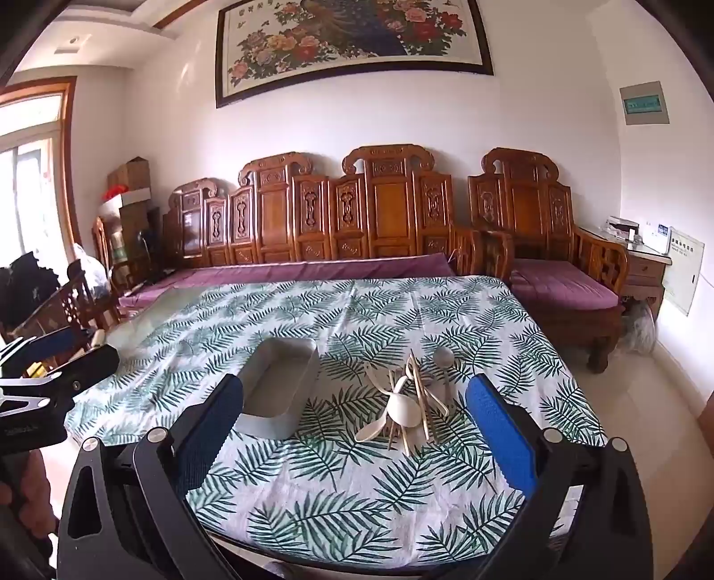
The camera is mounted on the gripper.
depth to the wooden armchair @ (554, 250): 131.0 cm
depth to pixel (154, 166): 163.2 cm
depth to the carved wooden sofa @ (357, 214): 150.8 cm
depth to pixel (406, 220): 146.7 cm
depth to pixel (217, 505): 25.8 cm
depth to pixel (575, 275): 105.3 cm
